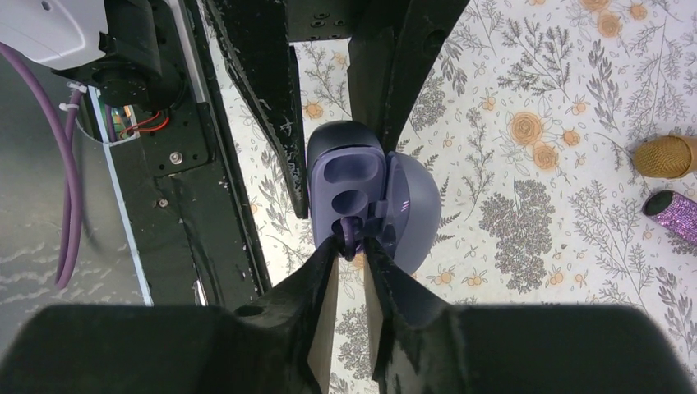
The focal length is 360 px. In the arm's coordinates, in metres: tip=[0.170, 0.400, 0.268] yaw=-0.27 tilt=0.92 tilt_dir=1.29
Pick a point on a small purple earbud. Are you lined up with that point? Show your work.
Small purple earbud: pixel (349, 229)
Spot straight below the gripper: (349, 244)
Offset right in the picture: about -0.001 m
Offset up in the picture: about 0.007 m
Picture right, in the arm's axes = (cos(yaw), sin(yaw)) = (cos(-0.27), sin(-0.27)) = (0.964, -0.267)
Picture up, in the arm's axes = (-sin(yaw), cos(yaw)) = (0.267, 0.964)
Move = offset right * picture right + offset up * picture up = -0.001 * (0.964, -0.267) + 0.007 * (0.267, 0.964) = (0.001, 0.007) m
New position = tip + move = (0.170, 0.400) + (0.001, 0.007) = (0.171, 0.407) m
Length of the move = sqrt(0.001^2 + 0.007^2) = 0.007 m
Lined up (within 0.02 m)? 0.007 < 0.02, so yes
